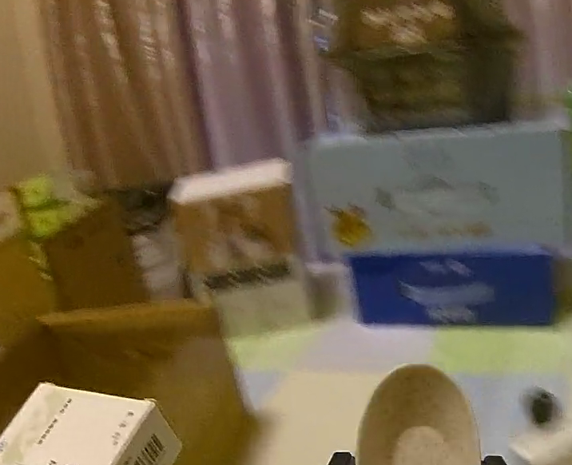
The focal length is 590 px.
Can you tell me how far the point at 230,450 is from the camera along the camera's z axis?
19.72 inches

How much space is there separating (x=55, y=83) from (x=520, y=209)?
6.071 ft

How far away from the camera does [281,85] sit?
5.562 feet

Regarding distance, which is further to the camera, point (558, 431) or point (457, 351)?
point (457, 351)

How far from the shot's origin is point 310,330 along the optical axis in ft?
2.314

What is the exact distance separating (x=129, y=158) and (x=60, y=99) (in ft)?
1.145

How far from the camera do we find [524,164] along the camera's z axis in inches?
21.04

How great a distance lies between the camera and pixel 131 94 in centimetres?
192.6

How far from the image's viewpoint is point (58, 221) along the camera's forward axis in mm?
1541

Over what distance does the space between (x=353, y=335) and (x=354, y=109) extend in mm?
253

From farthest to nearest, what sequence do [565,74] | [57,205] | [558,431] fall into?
1. [57,205]
2. [565,74]
3. [558,431]

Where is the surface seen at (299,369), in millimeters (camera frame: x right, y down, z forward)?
(13, 144, 623)

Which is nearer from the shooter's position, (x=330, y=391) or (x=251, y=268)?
(x=330, y=391)

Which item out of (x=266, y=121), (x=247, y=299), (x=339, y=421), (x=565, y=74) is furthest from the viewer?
(x=266, y=121)

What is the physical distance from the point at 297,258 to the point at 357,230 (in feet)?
0.278

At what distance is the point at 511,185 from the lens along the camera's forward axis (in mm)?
549

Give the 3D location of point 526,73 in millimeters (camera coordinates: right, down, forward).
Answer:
(600, -429, 1427)

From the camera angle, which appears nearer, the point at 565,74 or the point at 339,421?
the point at 339,421

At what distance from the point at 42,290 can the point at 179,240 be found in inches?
28.36

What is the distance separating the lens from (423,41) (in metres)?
0.540

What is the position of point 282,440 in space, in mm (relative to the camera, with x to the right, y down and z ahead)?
(-7, 184, 513)

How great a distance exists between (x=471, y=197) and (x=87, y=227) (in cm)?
107.9

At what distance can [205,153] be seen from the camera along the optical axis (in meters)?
1.824
